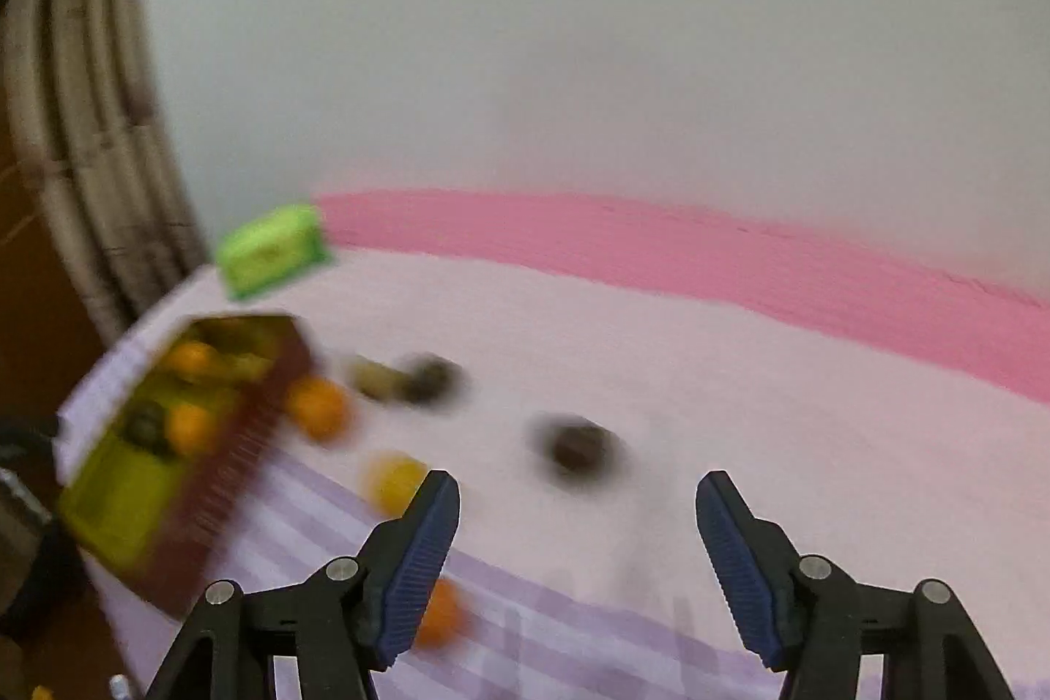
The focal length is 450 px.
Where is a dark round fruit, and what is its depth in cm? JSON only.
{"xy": [430, 378], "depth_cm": 27.5}
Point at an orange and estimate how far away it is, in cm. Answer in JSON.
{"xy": [316, 405], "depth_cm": 24.7}
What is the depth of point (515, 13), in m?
0.37
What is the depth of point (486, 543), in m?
0.21
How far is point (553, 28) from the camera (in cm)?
37.4
